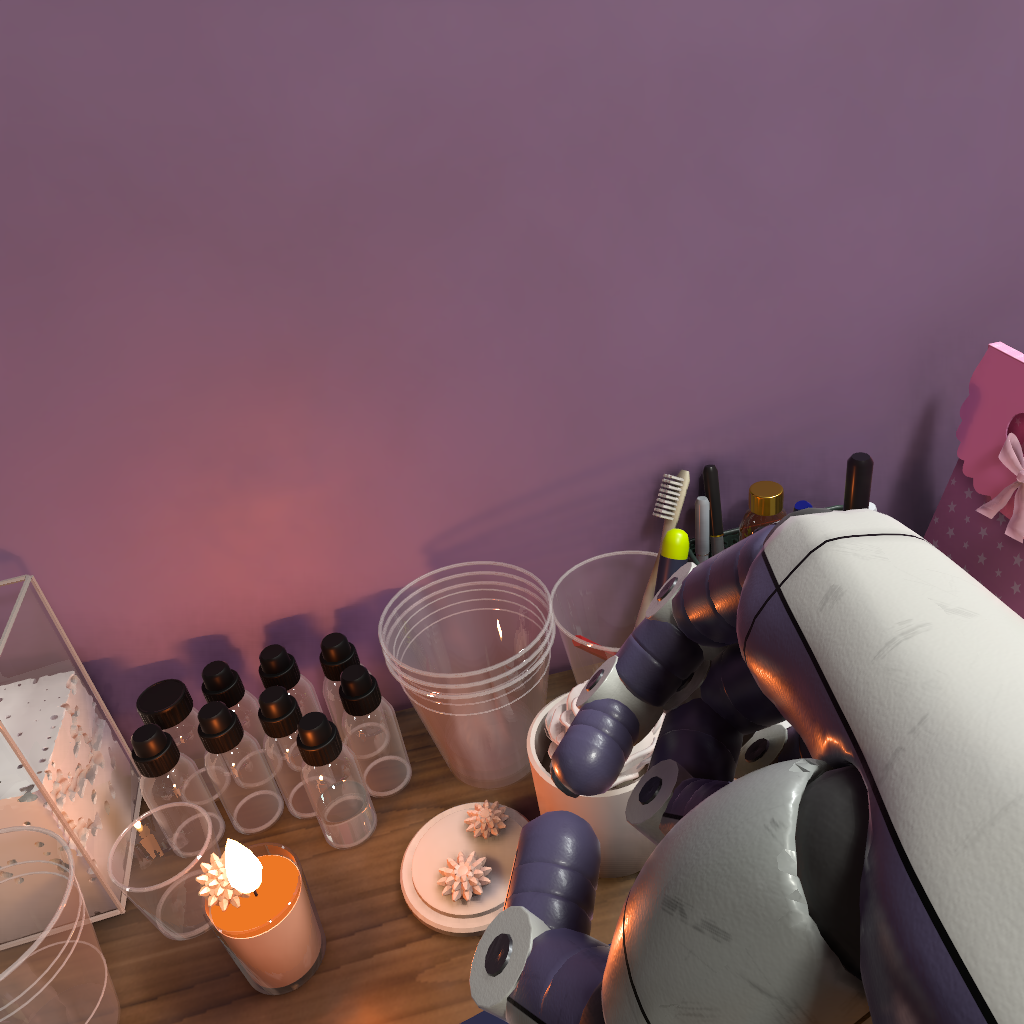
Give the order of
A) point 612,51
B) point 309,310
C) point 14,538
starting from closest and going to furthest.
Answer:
point 612,51 < point 309,310 < point 14,538

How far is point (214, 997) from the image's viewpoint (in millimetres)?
415

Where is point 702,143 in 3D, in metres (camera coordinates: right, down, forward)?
(0.094, -0.181, 0.417)

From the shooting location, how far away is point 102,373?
419 millimetres

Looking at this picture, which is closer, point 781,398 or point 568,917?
point 568,917

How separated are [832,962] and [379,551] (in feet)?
1.42

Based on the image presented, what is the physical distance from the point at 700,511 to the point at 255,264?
285 mm

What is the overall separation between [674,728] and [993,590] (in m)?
0.39

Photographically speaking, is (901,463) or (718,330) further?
(901,463)

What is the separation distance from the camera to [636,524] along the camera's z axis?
52.8cm

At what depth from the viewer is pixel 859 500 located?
0.46 meters

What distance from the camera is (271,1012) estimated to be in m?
0.41

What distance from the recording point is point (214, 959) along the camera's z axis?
17.01 inches

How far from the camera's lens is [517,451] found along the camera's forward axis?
48.5 centimetres

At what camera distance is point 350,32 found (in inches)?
14.36

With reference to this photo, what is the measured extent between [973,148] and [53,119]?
0.45 metres

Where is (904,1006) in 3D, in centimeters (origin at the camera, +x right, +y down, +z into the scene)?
(3.4, 4.2, 7.2)

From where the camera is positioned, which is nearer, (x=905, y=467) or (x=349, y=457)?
(x=349, y=457)

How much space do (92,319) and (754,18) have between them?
34.2 centimetres

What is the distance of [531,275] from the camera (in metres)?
0.43

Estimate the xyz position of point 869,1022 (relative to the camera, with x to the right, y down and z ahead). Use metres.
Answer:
(0.037, 0.053, 0.088)

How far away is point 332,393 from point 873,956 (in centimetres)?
40.4

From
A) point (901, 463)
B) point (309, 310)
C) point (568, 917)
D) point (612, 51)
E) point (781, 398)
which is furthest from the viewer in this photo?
point (901, 463)
